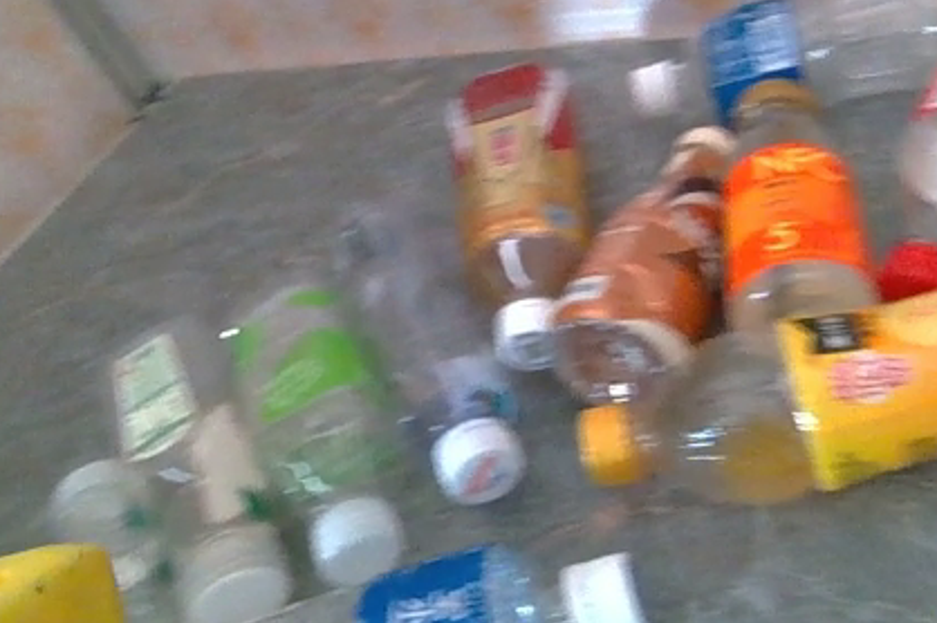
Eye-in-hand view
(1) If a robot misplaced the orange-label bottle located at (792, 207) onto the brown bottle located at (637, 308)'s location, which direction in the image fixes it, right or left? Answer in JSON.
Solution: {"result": "right"}
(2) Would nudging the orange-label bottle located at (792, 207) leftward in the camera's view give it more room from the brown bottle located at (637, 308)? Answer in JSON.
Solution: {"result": "no"}
